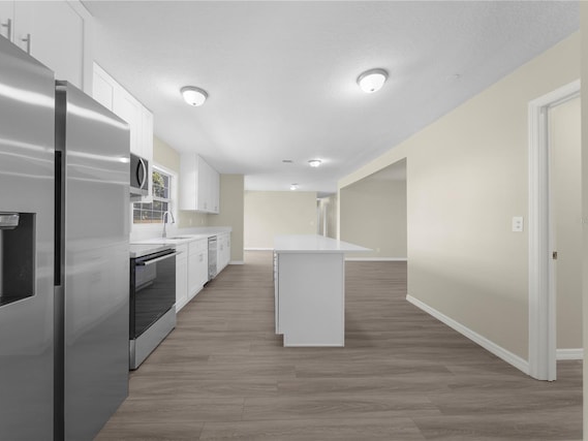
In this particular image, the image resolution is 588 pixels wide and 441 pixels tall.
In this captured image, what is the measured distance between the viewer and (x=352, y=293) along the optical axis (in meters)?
4.75

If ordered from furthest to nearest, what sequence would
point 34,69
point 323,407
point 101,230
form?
1. point 323,407
2. point 101,230
3. point 34,69

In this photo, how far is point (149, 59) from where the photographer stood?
2.15 metres

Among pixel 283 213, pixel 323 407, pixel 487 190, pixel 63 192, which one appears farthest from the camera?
pixel 283 213

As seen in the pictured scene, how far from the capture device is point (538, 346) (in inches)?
87.1

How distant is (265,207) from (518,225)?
9861 millimetres

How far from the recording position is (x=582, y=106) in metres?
0.94

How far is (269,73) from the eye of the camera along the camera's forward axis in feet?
7.89

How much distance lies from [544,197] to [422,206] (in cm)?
170

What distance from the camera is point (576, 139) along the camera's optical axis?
2503 mm

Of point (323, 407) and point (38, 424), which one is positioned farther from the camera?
point (323, 407)

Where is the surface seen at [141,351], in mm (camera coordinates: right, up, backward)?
(-1252, -1068, -2236)

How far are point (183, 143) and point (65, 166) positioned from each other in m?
3.63

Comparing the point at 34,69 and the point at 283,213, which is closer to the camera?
the point at 34,69

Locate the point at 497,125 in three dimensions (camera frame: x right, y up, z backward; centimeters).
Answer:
(180, 85, -258)

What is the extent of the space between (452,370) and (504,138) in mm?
1983

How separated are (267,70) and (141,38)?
3.11 ft

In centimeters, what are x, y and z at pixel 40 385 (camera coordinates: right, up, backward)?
(-97, -63, -103)

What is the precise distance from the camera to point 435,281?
11.6 feet

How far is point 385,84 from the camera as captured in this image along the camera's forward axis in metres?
2.63

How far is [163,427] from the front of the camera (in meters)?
1.59

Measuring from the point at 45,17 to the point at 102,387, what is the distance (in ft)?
6.54

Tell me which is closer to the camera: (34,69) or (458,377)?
(34,69)
